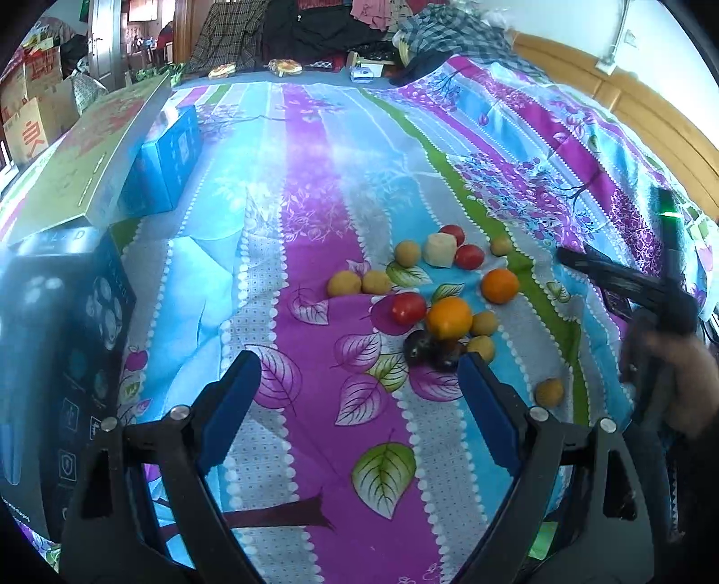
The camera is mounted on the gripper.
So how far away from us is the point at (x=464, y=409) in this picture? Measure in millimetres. 172 millimetres
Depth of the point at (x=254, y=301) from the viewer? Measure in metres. 0.183 metres
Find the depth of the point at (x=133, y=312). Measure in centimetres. 16.6 centimetres
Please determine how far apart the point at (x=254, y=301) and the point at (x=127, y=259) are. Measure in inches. 5.8 inches
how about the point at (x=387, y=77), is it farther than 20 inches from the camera yes
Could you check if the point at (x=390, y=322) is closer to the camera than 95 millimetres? no
